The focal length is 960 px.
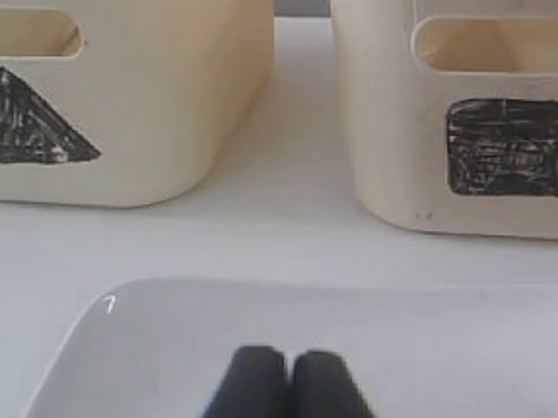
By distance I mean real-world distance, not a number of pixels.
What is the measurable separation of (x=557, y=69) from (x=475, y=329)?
0.13 meters

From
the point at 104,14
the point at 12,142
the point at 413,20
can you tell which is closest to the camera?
the point at 413,20

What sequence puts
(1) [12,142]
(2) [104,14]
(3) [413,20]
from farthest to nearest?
(1) [12,142] → (2) [104,14] → (3) [413,20]

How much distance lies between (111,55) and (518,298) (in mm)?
220

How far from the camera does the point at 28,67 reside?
18.65 inches

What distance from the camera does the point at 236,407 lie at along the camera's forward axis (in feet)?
0.33

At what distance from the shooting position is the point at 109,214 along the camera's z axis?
0.52 m

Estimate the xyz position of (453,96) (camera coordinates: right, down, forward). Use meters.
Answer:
(0.074, -0.048, 0.402)

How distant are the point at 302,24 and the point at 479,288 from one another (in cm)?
38.0

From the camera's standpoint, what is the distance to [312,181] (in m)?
0.53

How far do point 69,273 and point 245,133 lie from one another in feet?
0.53

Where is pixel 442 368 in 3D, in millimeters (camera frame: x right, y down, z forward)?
(65, 63, 383)

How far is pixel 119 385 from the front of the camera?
1.276ft

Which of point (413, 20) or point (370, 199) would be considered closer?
point (413, 20)

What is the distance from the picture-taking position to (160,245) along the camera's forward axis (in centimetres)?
48.5

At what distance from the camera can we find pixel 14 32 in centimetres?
49.1

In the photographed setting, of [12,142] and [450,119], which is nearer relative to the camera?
[450,119]

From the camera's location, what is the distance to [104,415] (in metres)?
0.38

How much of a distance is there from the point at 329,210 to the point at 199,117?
8.6cm

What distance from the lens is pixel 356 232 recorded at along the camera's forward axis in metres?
0.48

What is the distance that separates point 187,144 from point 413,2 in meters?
0.17

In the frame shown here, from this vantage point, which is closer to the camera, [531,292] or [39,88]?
[531,292]

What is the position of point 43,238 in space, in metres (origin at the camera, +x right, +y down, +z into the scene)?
(-0.122, 0.015, 0.501)
